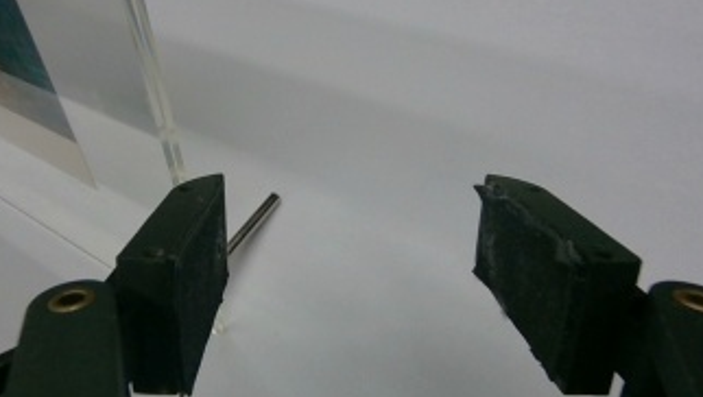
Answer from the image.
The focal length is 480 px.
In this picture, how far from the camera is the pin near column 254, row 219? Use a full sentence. From where the picture was taken, the pin near column 254, row 219 is about 0.232 metres away.
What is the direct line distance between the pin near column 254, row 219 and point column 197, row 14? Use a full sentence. The direct distance between the pin near column 254, row 219 and point column 197, row 14 works out to 0.196 metres.
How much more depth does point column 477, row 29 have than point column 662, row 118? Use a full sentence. With point column 662, row 118 set to zero depth, point column 477, row 29 sits at 0.050 metres.
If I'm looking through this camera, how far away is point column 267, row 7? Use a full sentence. The range from the camera to point column 267, row 7 is 0.339 metres.
